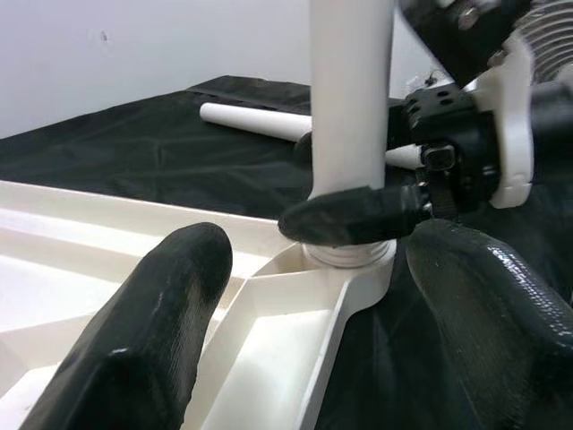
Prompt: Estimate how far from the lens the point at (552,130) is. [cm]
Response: 15.2

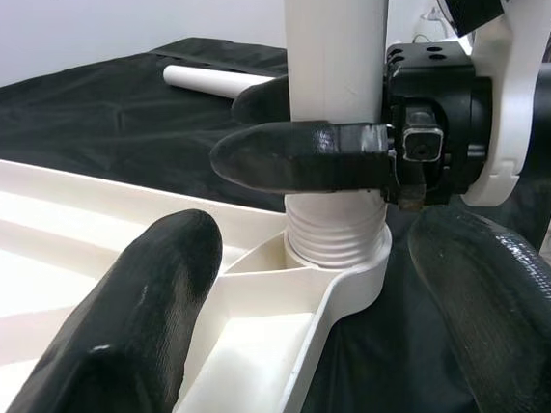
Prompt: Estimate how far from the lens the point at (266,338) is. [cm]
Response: 17.4

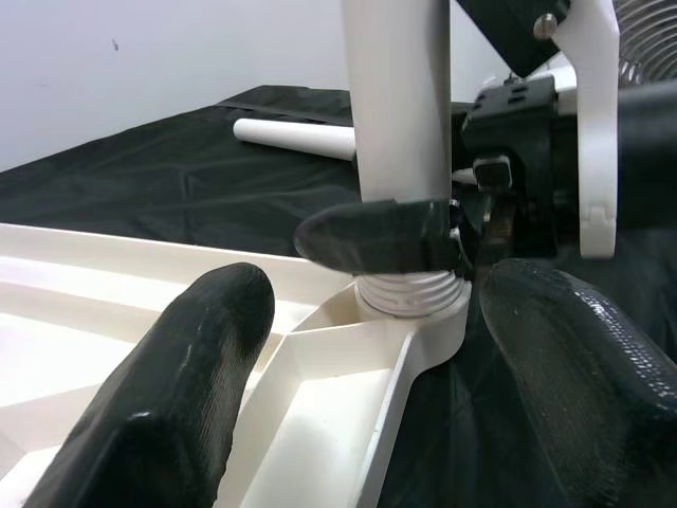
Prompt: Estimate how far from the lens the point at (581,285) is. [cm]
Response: 7.5

